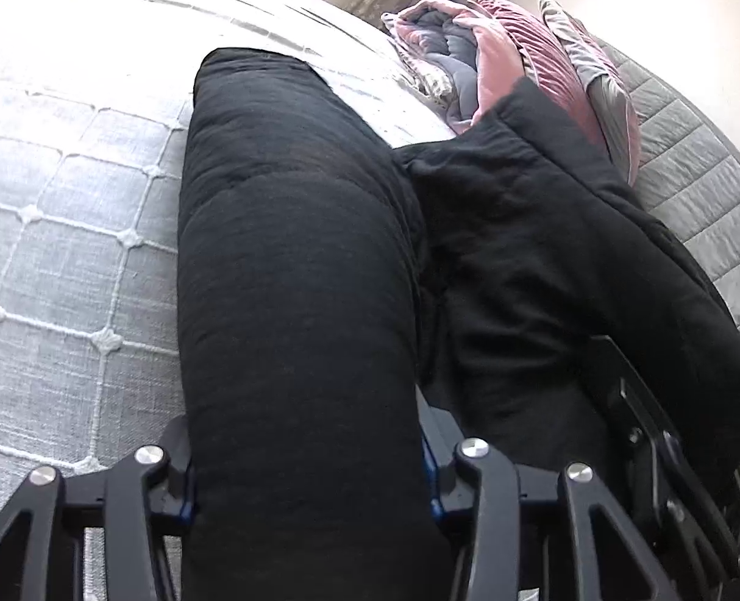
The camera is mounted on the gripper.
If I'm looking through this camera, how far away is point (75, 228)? From where the picture was taken, point (75, 228) is about 0.16 meters away.
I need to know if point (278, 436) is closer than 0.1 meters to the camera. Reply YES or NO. YES
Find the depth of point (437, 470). Point (437, 470) has a depth from the camera of 0.08 meters.
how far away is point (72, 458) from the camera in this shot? Relative to the camera, point (72, 458) sits at a depth of 0.11 meters.
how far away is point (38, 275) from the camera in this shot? Judging by eye, point (38, 275) is 0.13 meters from the camera.
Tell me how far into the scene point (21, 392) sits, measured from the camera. The range from the camera to point (21, 392) is 0.11 meters.
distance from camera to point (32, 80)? The distance between the lens and point (32, 80) is 0.17 meters.
